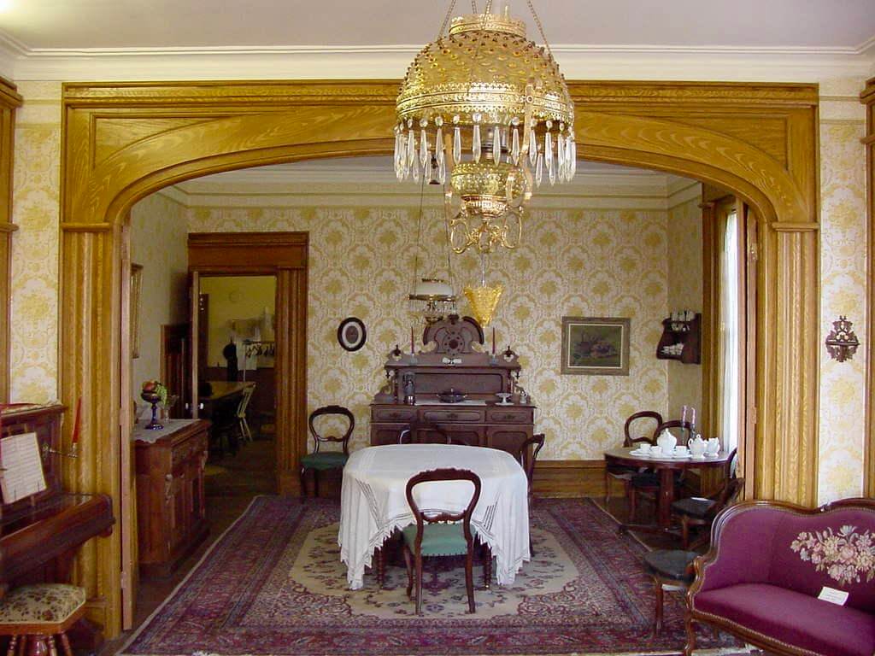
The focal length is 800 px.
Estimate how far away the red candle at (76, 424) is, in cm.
483.6
